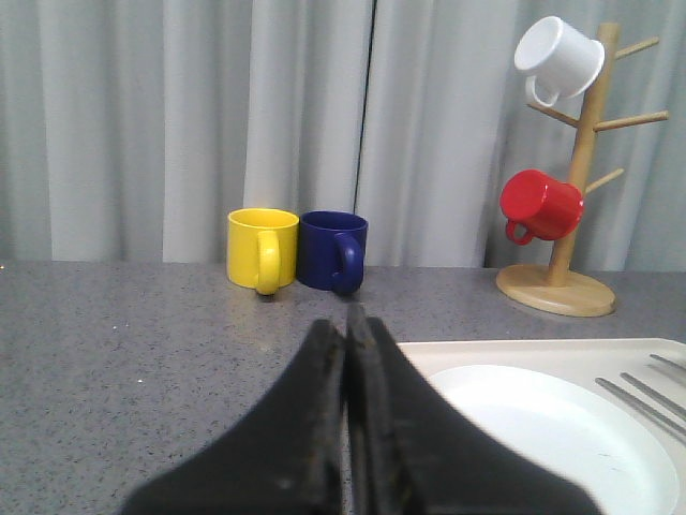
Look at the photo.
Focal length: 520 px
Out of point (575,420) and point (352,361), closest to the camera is point (352,361).
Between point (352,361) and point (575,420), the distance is 0.392 m.
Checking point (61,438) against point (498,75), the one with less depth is point (61,438).
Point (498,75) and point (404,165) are 0.167 m apart.
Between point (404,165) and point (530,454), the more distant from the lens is point (404,165).
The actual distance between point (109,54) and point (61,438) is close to 0.463 m.
